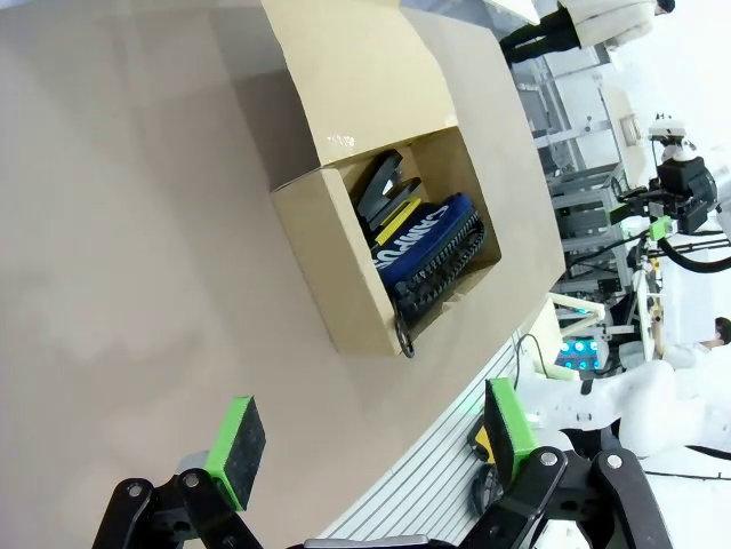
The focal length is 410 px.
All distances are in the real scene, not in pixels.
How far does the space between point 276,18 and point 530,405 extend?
2.902 ft

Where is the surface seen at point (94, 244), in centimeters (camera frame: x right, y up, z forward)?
(-21.1, 2.8, 27.3)

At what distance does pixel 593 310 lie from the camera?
1.284 m

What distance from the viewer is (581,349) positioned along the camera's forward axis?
2.492 metres

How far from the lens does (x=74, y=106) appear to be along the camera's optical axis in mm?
260

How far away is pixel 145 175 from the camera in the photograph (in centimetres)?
30.6

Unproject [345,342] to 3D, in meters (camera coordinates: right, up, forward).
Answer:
(-0.021, -0.063, 0.419)

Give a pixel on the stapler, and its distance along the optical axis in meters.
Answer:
[382, 181], 0.465 meters

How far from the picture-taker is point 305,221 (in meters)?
0.372

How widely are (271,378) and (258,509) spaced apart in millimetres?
131

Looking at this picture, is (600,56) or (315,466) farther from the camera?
(600,56)

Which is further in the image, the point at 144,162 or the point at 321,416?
the point at 321,416

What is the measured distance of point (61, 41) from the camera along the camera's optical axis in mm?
244

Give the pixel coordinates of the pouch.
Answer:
[432, 243]

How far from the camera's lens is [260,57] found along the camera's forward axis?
15.37 inches

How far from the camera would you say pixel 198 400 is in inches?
12.73

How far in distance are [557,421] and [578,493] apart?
2.816 feet

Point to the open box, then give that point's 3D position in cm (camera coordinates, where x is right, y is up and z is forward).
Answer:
(331,269), at (-3.2, 1.0, 38.0)

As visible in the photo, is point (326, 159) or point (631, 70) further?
point (631, 70)

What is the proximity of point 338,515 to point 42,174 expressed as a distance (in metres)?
0.438
